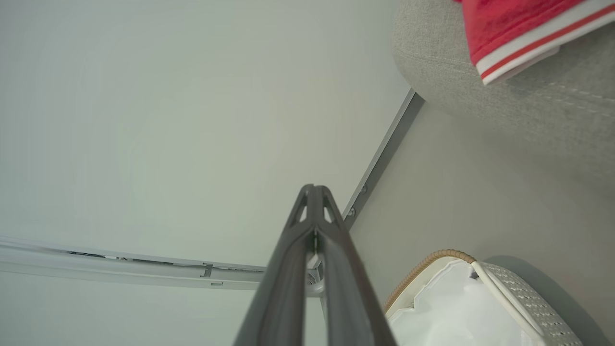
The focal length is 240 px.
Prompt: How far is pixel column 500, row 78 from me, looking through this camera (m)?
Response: 0.151 metres

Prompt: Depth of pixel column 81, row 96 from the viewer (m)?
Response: 0.509 metres

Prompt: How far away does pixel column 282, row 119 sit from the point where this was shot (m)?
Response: 0.632 metres

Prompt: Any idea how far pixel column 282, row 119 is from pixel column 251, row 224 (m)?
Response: 0.380 metres

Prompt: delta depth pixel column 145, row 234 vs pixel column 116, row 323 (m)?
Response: 0.150 metres

